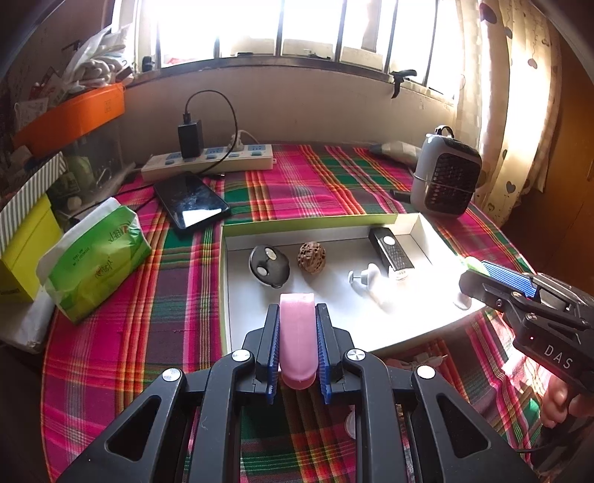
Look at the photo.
I'd like the distance from the camera to point (227,247). In metres, please.
0.224m
I need to know which of point (192,334) and point (247,290) is farther from the camera.
point (247,290)
Is it point (310,375) or point (376,116) that's closer to the camera?
point (310,375)
Measure how far point (310,375) and point (192,334) are from each other. In metres, please.
0.115m
distance camera point (473,372)
In metres, please.
0.140m
Work out how far point (288,237) is from the camera's viewpoint. In metres, please.
0.231m
